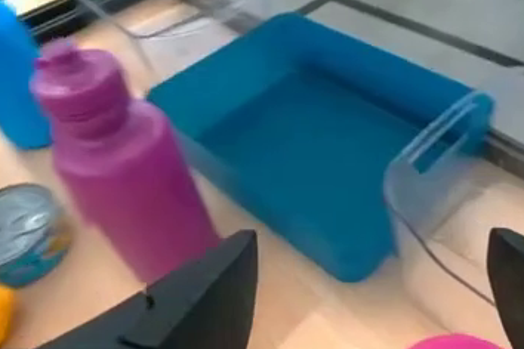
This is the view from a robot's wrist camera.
1. Pick the item nearer the photo's left edge: the can @ (8, 235) or the pink bottle @ (120, 167)?
[a] the pink bottle
[b] the can
[b] the can
2. Suppose a robot must pull the pink bottle @ (120, 167), not push it, so it ends up further off-centre in the image. Which side of the pink bottle @ (120, 167) should the gripper hold, right or left?
[a] right
[b] left
[b] left
3. Plotting raw top-origin pixel (x, y) centers on a standard y-up chart, which point sits nearer the chart's top, the can @ (8, 235) or the pink bottle @ (120, 167)?
[a] the pink bottle
[b] the can
[b] the can
4. If a loop walks image rows from top to bottom, which of the can @ (8, 235) or the pink bottle @ (120, 167) does it hit last?
[a] the can
[b] the pink bottle
[a] the can
